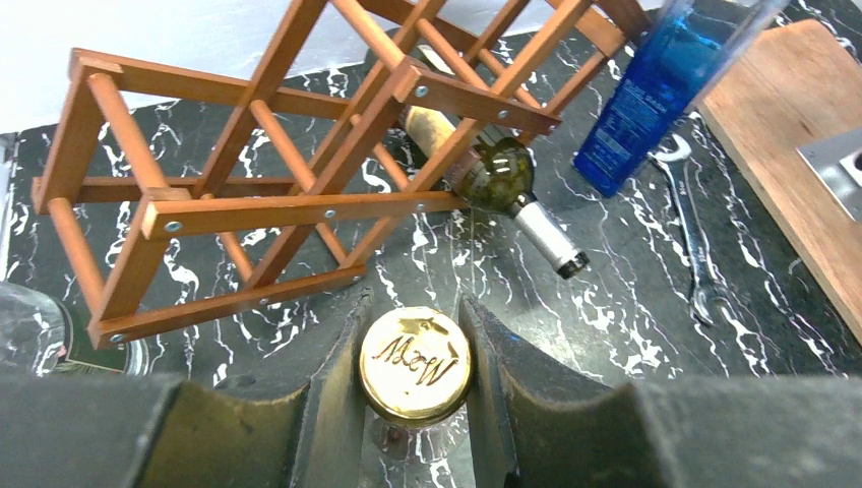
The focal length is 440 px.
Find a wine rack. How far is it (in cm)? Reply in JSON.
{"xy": [198, 205], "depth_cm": 22.3}
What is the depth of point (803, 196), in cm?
47.4
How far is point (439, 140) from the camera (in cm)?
38.7
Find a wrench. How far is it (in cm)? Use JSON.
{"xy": [711, 294], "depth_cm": 44.2}
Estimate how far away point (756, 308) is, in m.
0.44
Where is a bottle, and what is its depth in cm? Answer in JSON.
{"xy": [704, 31], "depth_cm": 30.0}
